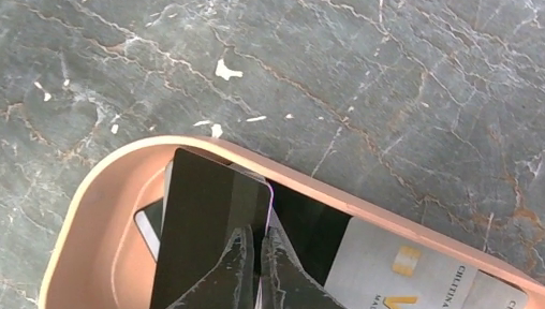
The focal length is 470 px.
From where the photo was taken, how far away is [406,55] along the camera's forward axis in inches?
7.29

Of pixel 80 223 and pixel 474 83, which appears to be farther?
pixel 474 83

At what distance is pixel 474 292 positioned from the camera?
0.18 m

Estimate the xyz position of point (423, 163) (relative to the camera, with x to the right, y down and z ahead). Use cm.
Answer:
(6.0, 0.4, 18.7)

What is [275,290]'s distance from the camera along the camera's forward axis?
9.1 centimetres

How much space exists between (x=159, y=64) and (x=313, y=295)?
5.16 inches

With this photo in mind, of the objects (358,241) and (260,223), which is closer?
(260,223)

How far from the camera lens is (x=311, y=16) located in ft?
0.61

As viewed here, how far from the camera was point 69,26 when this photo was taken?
190 mm

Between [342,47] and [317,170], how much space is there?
0.05m

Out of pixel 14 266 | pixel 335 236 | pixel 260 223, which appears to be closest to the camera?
pixel 260 223

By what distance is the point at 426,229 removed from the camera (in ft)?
0.58

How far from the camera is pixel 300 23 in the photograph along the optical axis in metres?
0.19

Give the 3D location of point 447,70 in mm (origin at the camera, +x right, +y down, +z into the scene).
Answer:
(69, -33, 185)

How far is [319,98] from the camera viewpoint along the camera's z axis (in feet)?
0.61

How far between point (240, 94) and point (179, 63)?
28 millimetres

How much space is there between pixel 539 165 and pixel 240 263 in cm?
14.0

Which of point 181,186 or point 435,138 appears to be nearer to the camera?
point 181,186

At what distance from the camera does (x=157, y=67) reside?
0.19 meters

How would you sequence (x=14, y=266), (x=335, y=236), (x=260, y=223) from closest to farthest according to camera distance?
1. (x=260, y=223)
2. (x=335, y=236)
3. (x=14, y=266)

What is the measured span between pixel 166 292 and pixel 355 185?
0.278 ft

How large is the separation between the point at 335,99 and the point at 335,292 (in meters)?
0.08

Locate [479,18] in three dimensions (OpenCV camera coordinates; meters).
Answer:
(0.080, -0.052, 0.183)
